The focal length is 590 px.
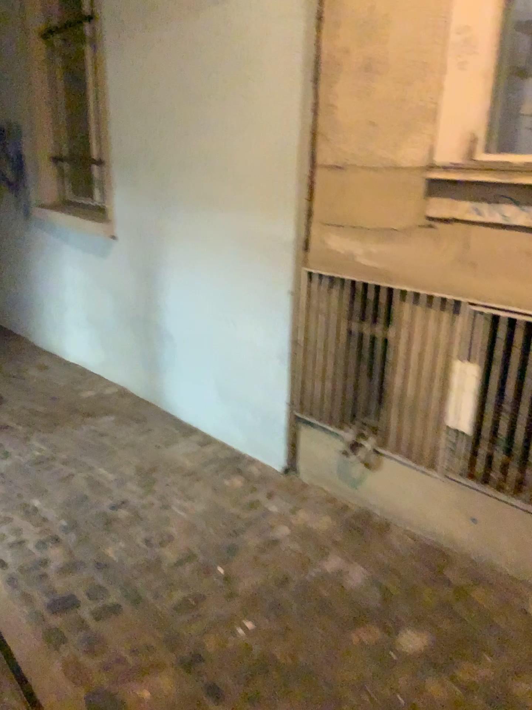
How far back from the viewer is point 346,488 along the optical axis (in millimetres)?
2326

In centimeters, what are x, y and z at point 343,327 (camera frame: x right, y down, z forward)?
(30, -8, 221)

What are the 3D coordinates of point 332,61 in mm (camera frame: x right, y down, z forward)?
(230, -974, 1997)

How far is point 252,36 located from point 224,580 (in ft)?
6.46

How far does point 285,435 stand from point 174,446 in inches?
27.7

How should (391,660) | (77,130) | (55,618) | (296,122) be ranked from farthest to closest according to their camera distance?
1. (77,130)
2. (296,122)
3. (55,618)
4. (391,660)

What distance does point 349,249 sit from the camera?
2.11 meters

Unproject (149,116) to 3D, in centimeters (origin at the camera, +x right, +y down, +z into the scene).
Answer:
(-59, -118, 300)

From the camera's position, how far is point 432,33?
1.72 metres

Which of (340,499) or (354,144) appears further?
(340,499)

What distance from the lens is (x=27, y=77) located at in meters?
4.34

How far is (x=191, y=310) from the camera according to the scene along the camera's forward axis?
2.98 metres

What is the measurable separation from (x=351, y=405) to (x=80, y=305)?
2.72 m

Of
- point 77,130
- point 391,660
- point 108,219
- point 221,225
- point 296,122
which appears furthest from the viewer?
point 77,130

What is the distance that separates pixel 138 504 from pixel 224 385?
708 mm

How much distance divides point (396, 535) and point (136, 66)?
2.59 meters

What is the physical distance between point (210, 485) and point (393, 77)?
172cm

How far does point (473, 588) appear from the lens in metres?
1.82

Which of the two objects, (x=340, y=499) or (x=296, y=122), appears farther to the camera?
(x=340, y=499)

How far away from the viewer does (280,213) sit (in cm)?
228

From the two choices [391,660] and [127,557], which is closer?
[391,660]

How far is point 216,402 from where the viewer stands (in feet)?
9.59

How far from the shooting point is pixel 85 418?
3355mm
